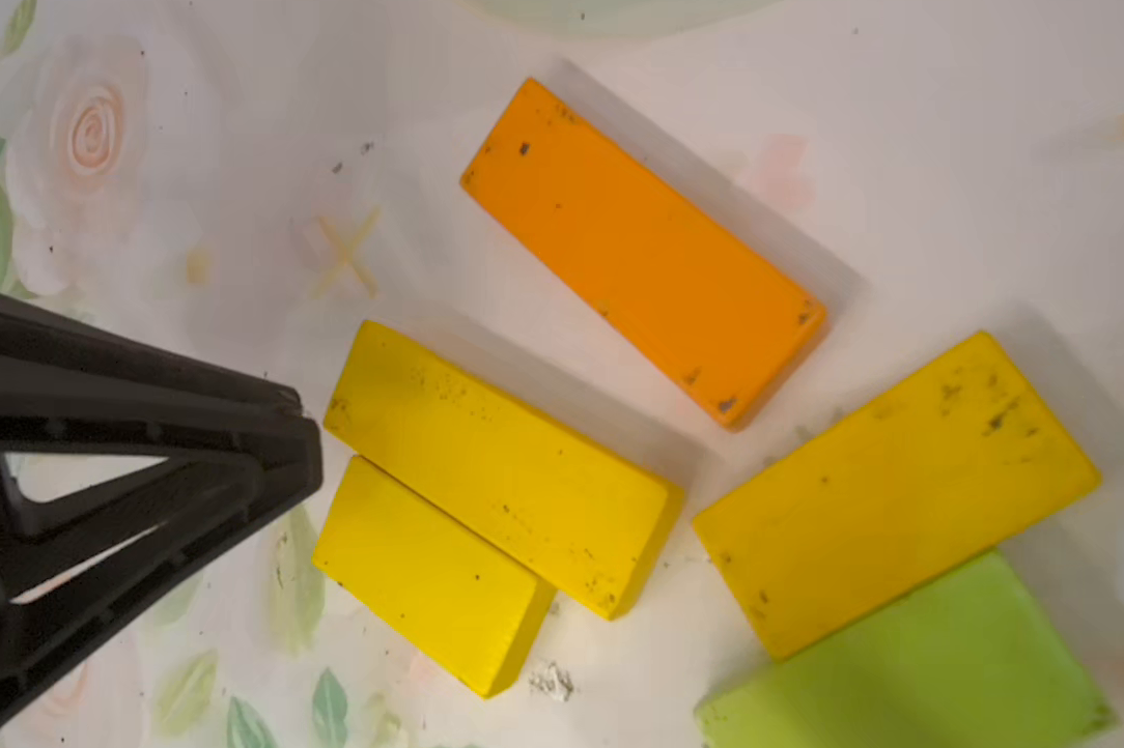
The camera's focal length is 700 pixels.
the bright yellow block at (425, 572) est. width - 0.03 metres
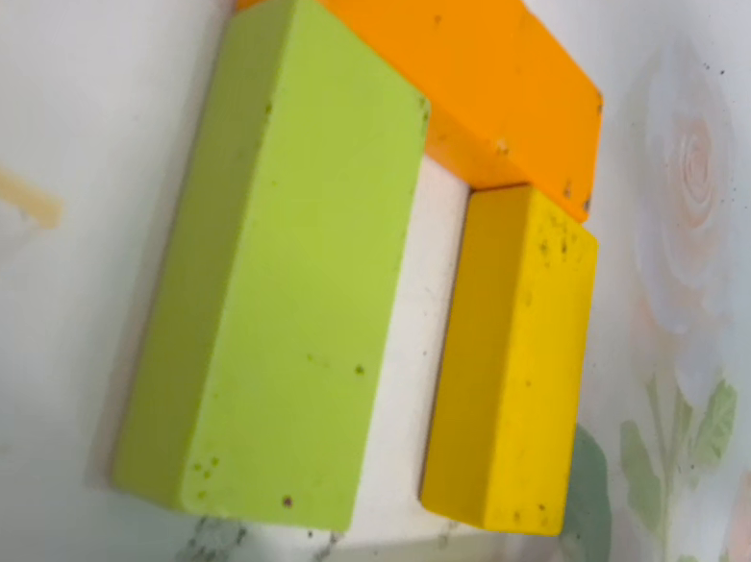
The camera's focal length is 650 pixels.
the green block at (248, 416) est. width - 0.03 metres
